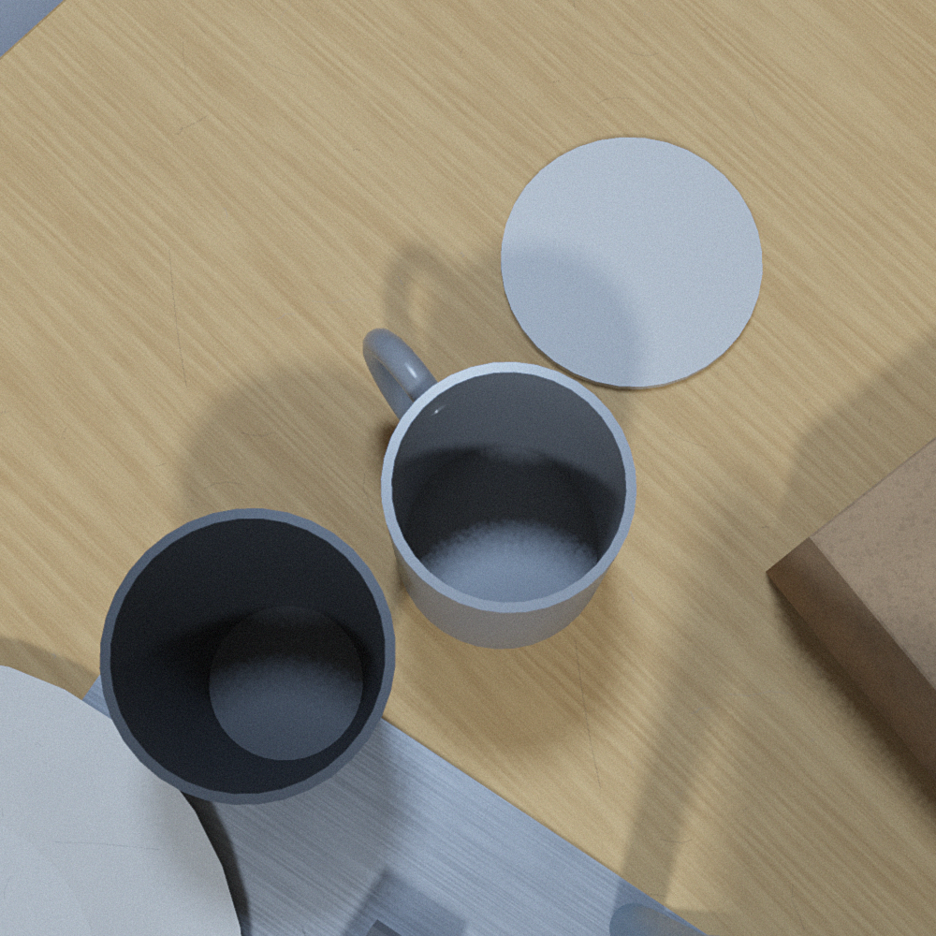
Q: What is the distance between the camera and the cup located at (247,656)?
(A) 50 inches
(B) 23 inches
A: (B) 23 inches
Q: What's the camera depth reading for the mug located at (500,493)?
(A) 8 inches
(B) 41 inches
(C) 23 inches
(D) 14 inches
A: (C) 23 inches
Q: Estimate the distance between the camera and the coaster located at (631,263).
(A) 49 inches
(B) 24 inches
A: (B) 24 inches
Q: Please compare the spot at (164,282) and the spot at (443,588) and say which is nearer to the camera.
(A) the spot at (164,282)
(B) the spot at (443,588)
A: (B) the spot at (443,588)
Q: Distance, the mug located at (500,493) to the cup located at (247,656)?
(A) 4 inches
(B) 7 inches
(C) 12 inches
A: (A) 4 inches
